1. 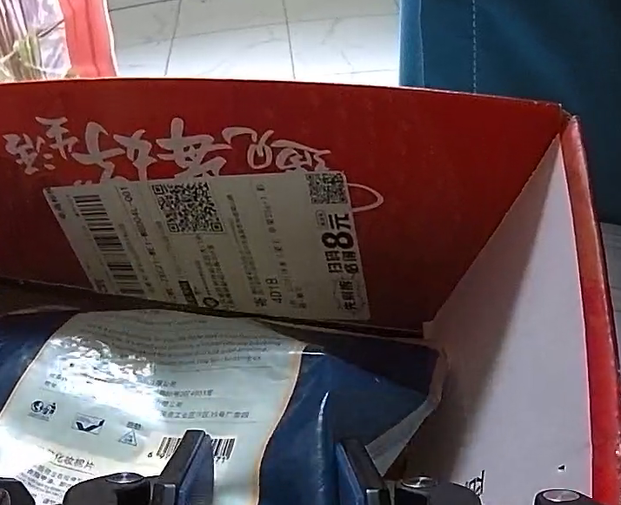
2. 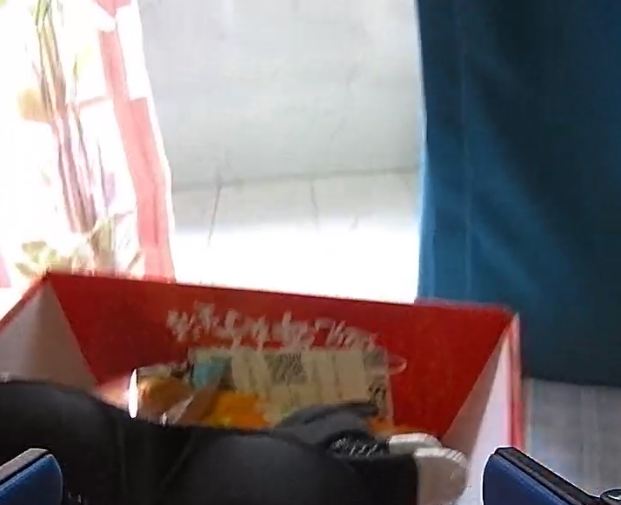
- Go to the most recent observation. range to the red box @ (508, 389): 0.306 metres
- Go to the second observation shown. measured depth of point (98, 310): 0.420 metres
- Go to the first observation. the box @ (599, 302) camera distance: 0.141 metres
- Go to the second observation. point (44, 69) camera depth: 0.807 metres
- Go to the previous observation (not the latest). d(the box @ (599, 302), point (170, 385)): 0.108 metres
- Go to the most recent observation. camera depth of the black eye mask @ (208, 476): 0.272 metres
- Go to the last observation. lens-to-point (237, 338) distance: 0.402 metres
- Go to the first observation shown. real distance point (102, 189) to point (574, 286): 0.181 metres
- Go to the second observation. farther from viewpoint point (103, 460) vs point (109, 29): point (109, 29)
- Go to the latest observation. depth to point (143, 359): 0.430 metres
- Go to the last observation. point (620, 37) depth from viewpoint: 0.354 metres
